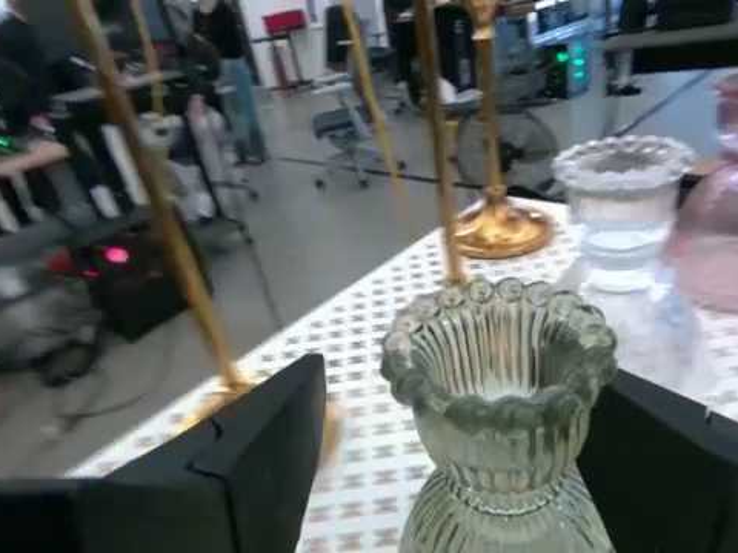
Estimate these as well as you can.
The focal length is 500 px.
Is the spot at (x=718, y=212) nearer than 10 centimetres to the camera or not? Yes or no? no
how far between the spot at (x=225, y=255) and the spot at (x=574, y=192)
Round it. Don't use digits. two hundred ninety-four centimetres
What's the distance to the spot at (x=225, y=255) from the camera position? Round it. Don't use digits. two hundred ninety-four centimetres
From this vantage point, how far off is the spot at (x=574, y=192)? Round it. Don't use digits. fourteen centimetres
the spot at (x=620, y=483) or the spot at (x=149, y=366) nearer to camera the spot at (x=620, y=483)
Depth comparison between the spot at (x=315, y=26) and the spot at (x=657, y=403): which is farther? the spot at (x=315, y=26)
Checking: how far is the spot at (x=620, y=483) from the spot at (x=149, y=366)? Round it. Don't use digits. two hundred twenty centimetres
